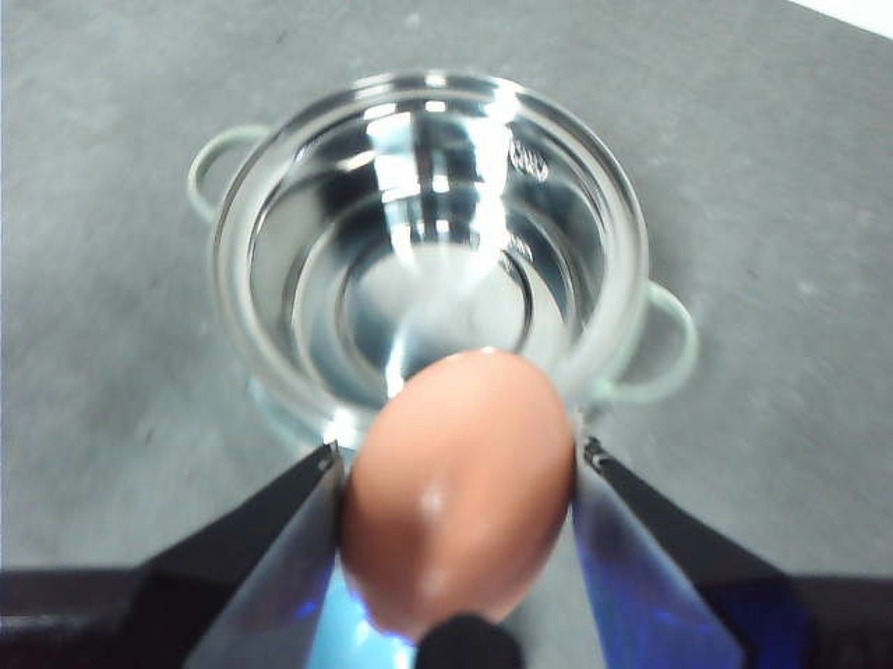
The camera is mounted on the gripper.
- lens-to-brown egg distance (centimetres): 10.8
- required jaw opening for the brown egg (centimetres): 4.0
